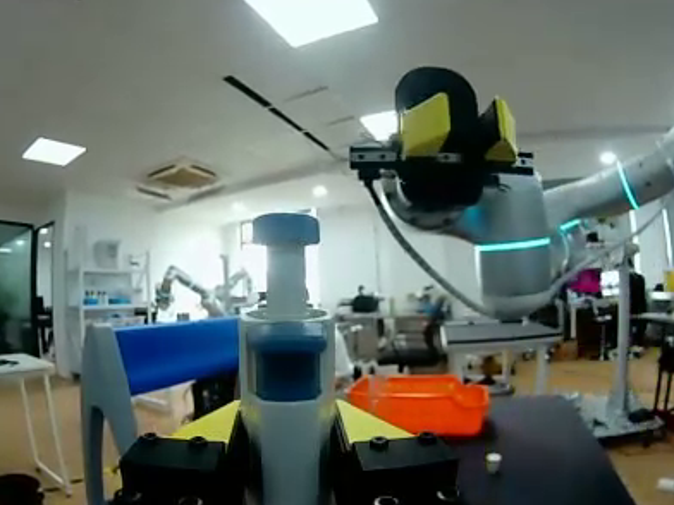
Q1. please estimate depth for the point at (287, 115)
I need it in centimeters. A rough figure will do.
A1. 313 centimeters, roughly.

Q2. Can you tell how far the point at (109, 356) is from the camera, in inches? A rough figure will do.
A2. Estimated at 10 inches.

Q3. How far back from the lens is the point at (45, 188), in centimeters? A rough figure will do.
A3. 370 centimeters from the camera.

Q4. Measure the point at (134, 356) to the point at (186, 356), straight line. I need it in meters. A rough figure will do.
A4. Around 0.07 meters.

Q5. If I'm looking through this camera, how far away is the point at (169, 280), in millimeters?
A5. 2833 millimeters or so.

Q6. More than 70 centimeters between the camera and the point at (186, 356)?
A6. no

